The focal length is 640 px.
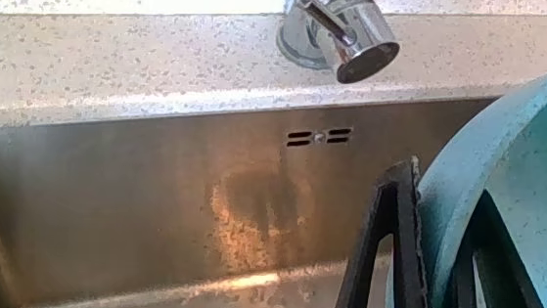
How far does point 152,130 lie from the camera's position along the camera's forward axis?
429 mm

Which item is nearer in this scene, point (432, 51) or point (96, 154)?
point (96, 154)

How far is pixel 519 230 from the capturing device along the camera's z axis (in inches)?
6.05

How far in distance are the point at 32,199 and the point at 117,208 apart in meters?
0.06

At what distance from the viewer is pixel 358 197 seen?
53.2 centimetres

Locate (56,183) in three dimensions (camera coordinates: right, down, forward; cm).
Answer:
(-13.8, 2.0, 43.2)

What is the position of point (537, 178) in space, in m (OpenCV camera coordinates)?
(0.066, 0.006, 0.152)

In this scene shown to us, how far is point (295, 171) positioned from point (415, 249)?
38.7 centimetres

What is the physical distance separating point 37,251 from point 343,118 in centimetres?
23.9

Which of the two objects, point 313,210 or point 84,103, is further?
point 313,210

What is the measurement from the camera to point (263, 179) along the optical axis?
19.15 inches

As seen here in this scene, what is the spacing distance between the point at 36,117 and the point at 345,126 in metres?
0.21

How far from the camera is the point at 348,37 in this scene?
1.405ft

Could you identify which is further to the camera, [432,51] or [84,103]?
[432,51]

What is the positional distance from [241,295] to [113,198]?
0.551ft

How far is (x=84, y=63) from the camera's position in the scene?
438mm

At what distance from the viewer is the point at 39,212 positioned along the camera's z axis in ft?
1.46

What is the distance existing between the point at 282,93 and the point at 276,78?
14 mm

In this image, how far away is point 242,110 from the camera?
0.44 m

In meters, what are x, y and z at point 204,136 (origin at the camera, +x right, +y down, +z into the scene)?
(-0.045, -0.011, 0.444)

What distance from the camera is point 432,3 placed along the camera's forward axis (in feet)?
1.79
